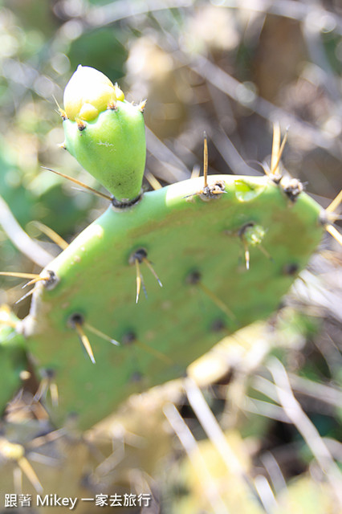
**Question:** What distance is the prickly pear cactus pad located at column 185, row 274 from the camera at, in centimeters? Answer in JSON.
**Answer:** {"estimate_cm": 36}

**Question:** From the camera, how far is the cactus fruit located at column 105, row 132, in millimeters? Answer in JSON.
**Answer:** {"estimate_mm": 283}

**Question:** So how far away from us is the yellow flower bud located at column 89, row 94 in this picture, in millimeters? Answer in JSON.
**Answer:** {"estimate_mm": 281}

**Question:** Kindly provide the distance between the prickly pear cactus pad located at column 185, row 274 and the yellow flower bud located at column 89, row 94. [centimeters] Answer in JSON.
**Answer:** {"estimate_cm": 11}

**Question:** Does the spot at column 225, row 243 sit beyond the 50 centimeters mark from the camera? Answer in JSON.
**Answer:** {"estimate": false}

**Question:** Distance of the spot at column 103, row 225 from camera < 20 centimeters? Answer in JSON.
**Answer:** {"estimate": false}

